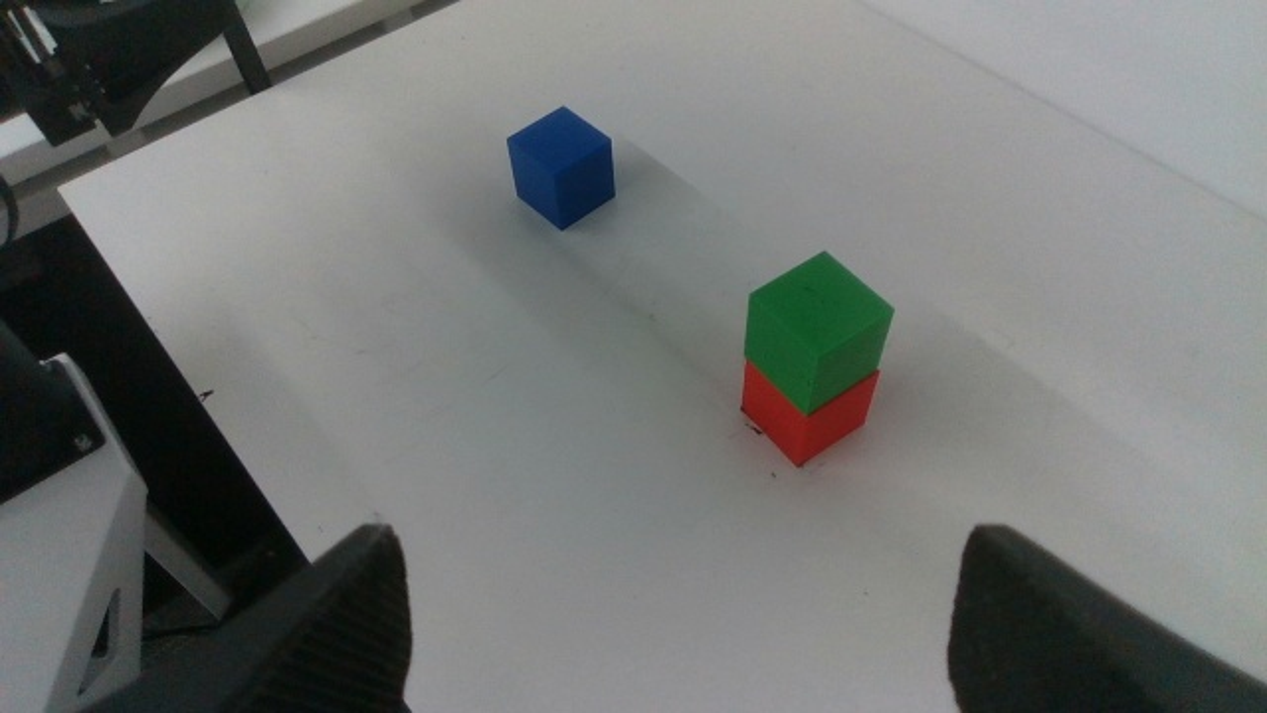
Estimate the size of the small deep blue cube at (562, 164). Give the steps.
Real size ≈ 6.8 cm
Endpoints: (536, 123), (591, 210)
Size in pixels = √((591 - 536)² + (210 - 123)²) = 103 px
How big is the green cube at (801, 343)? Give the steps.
Real size ≈ 6.6 cm
Endpoints: (769, 377), (861, 282)
Size in pixels = √((861 - 769)² + (377 - 282)²) = 132 px
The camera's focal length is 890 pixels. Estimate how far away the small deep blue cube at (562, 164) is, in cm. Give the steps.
Distance = focal length × real size / size in pixels = 890 × 6.8 / 103 = 58.8 cm
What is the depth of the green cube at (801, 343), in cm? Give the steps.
Distance = focal length × real size / size in pixels = 890 × 6.6 / 132 = 44.5 cm
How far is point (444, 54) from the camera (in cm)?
73.0
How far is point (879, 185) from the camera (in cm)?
62.2
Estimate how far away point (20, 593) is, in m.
0.453
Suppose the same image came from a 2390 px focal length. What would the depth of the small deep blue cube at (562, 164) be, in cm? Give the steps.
Distance = focal length × real size / size in pixels = 2390 × 6.8 / 103 = 157.8 cm
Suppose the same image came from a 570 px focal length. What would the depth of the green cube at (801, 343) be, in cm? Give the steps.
Distance = focal length × real size / size in pixels = 570 × 6.6 / 132 = 28.5 cm
